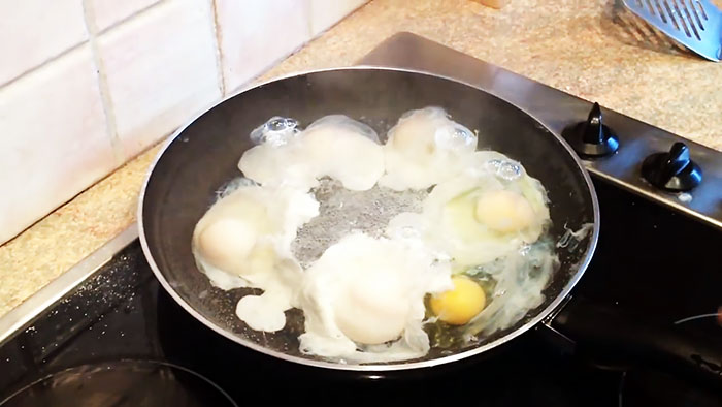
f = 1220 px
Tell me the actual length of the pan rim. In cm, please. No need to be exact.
25 cm

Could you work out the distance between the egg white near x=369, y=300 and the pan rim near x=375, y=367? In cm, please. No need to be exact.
6 cm

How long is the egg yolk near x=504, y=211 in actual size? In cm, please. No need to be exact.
4 cm

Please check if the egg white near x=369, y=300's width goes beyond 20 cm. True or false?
false

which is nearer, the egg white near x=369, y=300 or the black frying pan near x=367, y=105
the egg white

